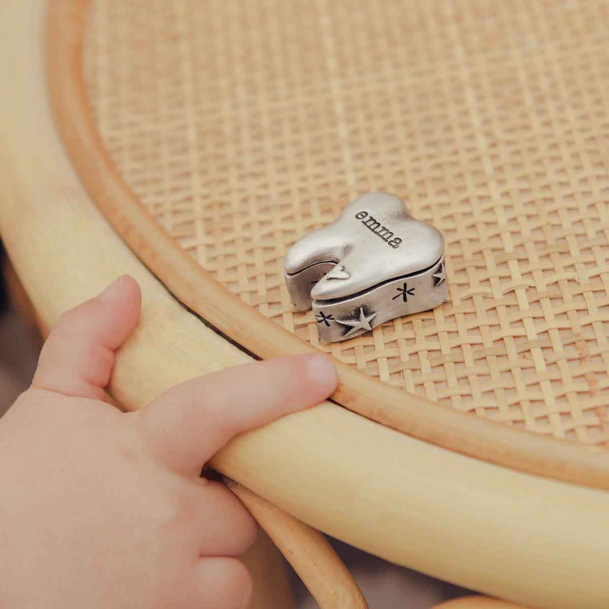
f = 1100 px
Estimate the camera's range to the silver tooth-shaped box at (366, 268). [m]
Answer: 0.213 m
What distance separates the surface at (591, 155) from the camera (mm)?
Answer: 239 mm
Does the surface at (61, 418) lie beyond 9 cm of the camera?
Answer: yep
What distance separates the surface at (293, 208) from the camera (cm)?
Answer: 24.2 cm
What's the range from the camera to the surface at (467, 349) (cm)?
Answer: 21.5 cm
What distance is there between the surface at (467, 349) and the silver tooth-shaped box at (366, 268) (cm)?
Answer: 2.5 cm
